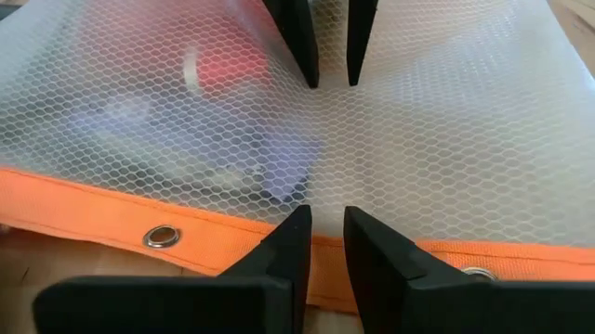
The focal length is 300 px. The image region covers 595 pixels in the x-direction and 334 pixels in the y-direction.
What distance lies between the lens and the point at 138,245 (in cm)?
11.3

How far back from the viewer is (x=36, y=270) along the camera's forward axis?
0.114 m

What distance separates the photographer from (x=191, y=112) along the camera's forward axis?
145 millimetres

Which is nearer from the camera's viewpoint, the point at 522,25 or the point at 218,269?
the point at 218,269

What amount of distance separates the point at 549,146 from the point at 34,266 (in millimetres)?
214

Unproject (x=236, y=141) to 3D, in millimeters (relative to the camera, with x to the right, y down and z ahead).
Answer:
(-29, -13, 136)

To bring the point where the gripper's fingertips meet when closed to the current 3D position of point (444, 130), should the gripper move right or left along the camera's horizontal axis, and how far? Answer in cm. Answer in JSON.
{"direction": "right", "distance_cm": 5.6}

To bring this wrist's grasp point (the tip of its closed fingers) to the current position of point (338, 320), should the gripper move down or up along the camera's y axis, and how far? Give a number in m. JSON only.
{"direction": "down", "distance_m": 0.030}

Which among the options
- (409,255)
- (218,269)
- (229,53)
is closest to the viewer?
(409,255)

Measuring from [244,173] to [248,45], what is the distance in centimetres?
7.7

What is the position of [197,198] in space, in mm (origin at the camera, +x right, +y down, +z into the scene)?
(-43, 12, 126)

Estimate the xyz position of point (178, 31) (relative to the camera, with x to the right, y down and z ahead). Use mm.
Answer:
(-66, -75, 162)

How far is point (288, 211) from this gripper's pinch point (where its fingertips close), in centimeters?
1.9

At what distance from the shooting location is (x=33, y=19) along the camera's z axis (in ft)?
0.499

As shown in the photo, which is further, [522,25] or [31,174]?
[522,25]

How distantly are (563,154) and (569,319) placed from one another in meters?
0.119

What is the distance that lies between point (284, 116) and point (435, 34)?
106 mm

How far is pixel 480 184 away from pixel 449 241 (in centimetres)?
3.0

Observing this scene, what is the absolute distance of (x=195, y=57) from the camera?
0.158 meters

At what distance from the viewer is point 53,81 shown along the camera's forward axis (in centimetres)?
14.2

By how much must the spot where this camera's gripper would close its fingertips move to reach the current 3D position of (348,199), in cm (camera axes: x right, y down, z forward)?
(0.9, -0.7, 1.4)

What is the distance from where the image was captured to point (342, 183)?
127mm

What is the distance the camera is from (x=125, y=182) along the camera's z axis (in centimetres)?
12.7

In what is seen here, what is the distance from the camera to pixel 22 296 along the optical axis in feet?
0.355

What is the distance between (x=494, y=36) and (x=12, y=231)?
25.5cm

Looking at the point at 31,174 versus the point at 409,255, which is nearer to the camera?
the point at 409,255

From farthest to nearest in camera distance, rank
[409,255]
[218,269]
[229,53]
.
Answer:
[229,53] > [218,269] > [409,255]
